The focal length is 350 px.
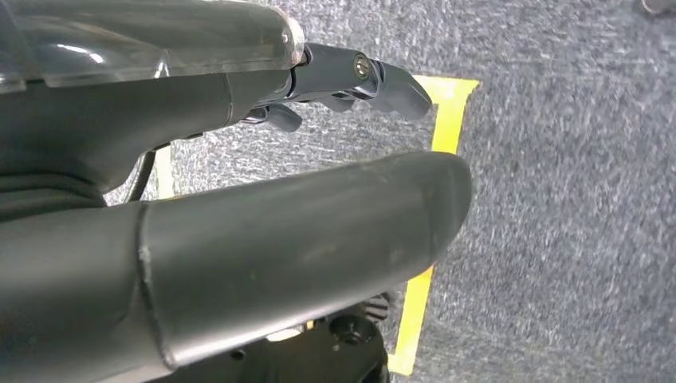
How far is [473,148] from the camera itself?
0.142m

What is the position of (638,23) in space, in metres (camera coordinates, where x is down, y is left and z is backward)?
(-0.057, -0.100, -0.114)

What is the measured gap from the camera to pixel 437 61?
5.33 inches

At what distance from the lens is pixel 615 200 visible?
0.130 m

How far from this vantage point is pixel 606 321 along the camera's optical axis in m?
0.143

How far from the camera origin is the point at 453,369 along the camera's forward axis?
173 millimetres

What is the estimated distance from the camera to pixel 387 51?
0.138 m

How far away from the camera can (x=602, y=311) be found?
0.467ft

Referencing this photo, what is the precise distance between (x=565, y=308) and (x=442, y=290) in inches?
2.00

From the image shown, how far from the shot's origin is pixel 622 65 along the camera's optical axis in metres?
0.119

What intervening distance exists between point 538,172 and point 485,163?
0.80 inches

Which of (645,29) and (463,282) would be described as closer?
(645,29)

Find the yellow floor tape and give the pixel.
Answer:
(418, 294)

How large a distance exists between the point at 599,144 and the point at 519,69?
0.041m

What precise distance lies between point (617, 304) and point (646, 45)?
9.8 centimetres

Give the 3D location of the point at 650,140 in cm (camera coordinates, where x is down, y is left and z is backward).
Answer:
(-1.9, -11.2, -12.2)
